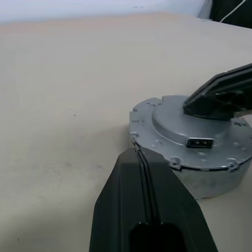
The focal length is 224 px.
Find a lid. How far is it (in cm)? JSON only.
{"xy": [194, 141], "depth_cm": 14.3}
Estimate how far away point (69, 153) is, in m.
0.18
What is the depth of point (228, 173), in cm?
14.0
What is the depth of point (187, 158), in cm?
13.6
